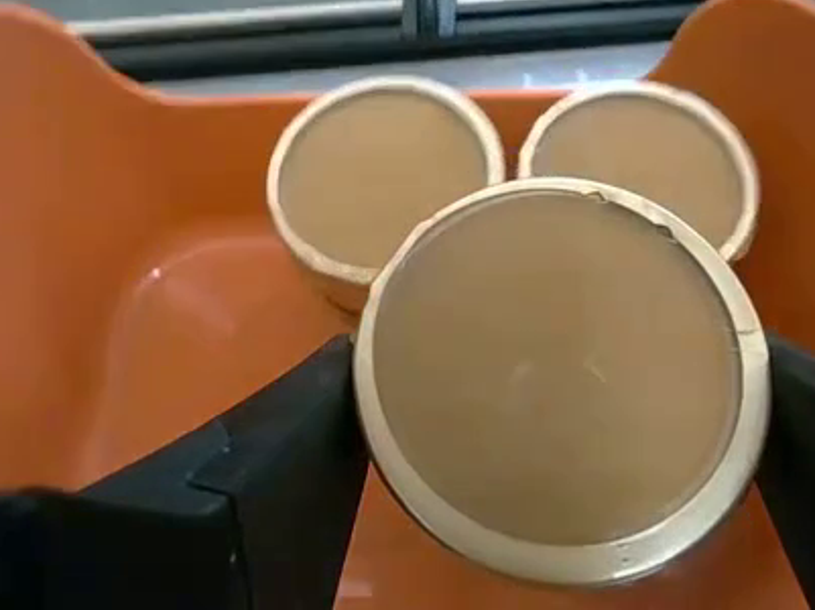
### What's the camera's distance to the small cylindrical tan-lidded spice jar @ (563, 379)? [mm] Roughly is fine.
103 millimeters

